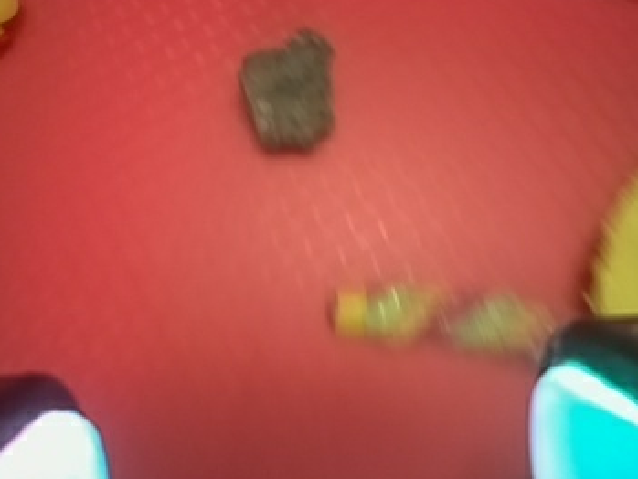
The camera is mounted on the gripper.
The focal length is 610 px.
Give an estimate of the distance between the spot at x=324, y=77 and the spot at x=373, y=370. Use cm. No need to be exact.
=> Around 10 cm.
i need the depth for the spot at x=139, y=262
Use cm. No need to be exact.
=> Around 21 cm.
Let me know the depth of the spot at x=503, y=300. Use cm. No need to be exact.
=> Around 19 cm.
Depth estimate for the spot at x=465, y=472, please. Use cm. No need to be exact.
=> Around 20 cm.
